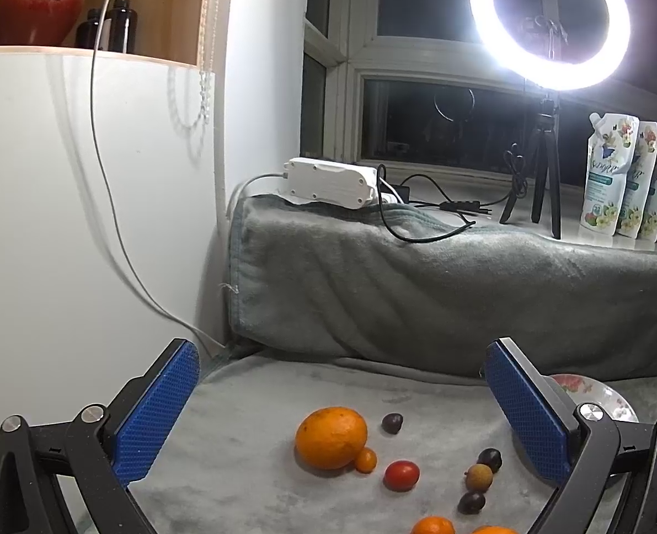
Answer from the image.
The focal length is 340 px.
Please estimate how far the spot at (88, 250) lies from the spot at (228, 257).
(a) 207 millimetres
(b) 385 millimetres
a
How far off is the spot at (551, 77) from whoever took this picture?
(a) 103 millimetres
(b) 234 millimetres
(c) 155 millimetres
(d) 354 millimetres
d
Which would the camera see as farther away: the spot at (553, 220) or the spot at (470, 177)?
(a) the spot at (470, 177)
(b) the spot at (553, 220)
a
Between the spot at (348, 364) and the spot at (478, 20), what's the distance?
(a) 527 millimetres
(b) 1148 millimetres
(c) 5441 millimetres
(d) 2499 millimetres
a
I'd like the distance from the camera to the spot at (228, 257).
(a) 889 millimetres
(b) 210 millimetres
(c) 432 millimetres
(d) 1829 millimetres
c
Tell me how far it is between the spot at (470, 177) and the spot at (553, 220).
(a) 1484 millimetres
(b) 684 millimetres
b
